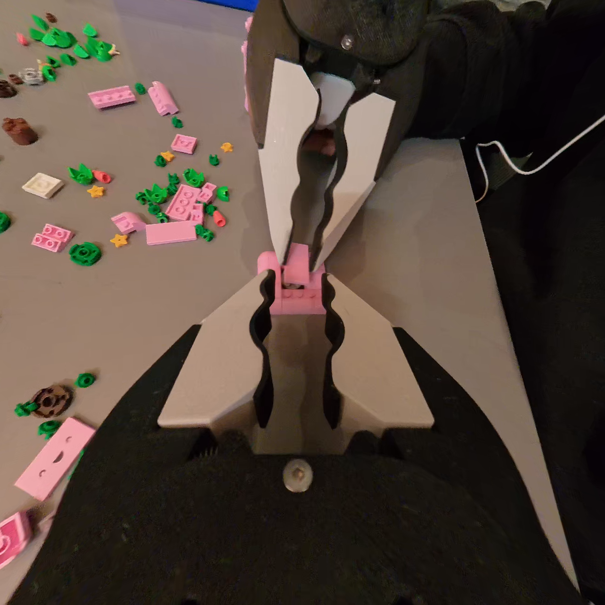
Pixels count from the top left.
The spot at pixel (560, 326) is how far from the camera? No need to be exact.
17 centimetres

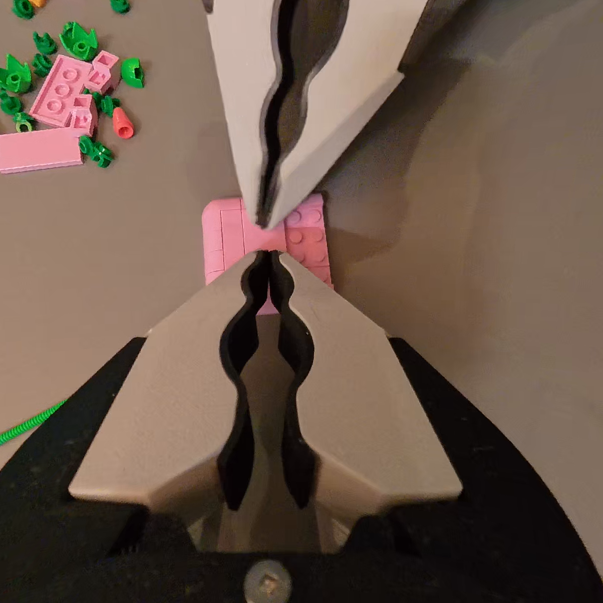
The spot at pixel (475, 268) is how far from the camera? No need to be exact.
17 centimetres

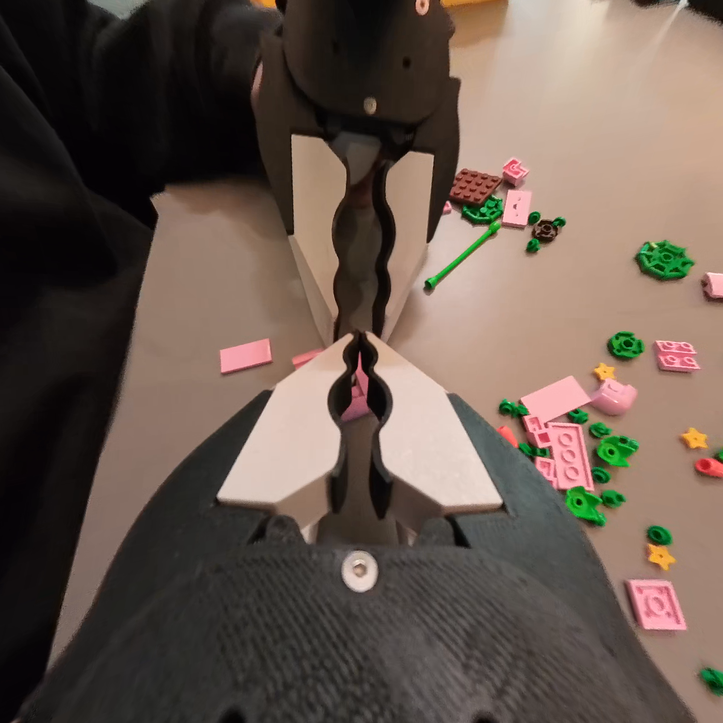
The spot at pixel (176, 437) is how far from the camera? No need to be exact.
18 centimetres

